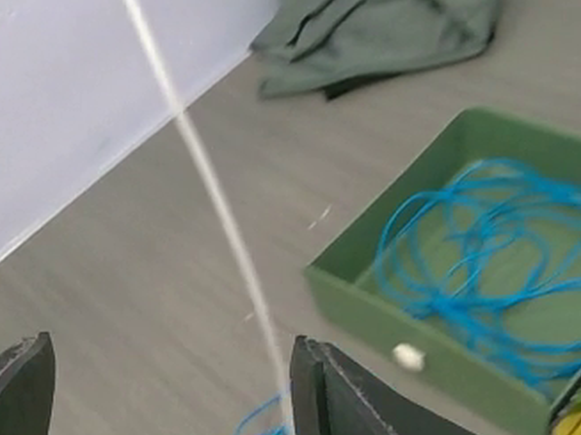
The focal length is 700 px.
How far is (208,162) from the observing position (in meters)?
0.697

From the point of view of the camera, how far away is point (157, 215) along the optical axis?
0.663 metres

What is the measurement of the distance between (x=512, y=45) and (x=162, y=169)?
35.2cm

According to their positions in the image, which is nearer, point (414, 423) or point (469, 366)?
point (414, 423)

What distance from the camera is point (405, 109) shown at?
0.675m

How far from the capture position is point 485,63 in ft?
2.268

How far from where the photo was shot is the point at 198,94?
781 millimetres

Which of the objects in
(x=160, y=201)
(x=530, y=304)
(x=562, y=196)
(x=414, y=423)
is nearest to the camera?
(x=414, y=423)

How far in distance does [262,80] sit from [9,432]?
66.4 cm

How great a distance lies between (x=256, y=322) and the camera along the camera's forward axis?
21.60 inches

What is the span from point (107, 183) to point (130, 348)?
8.65 inches

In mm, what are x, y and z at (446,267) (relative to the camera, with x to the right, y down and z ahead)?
(114, 38, 540)

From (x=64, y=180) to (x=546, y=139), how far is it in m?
0.500

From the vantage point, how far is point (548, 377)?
1.509 feet

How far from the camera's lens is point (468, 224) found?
56.2 centimetres

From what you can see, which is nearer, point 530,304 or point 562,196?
point 530,304

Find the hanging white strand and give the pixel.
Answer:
(176, 103)

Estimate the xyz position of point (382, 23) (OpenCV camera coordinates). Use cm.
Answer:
(8.7, -18.8, 71.7)
